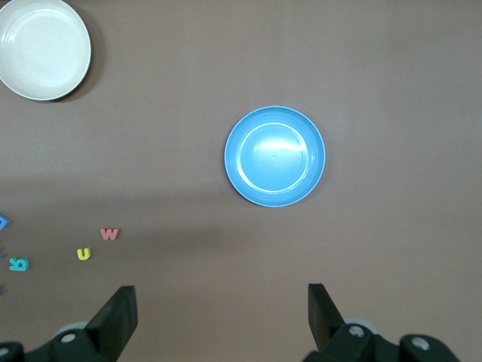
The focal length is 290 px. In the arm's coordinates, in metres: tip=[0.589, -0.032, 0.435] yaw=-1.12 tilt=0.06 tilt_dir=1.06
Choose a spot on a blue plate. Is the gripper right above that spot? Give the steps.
Blue plate: at (275, 156)
Where the gripper would land: (243, 197)
Gap right in the image ≈ 0.066 m
Gap up in the image ≈ 0.082 m
Image right, in the arm's axes = (cos(yaw), sin(yaw)) = (cos(-1.12), sin(-1.12)) = (0.436, -0.900)
Image up, in the arm's axes = (-sin(yaw), cos(yaw)) = (0.900, 0.436)
Move = gap right × image right + gap up × image up = 0.066 × (0.436, -0.900) + 0.082 × (0.900, 0.436) = (0.103, -0.024) m
Goal = tip + move = (0.589, -0.032) + (0.103, -0.024) = (0.692, -0.056) m
Distance to move = √(0.103² + (-0.024)²) = 0.106 m
Lined up (within 0.02 m)? 0.106 ≥ 0.02, so no
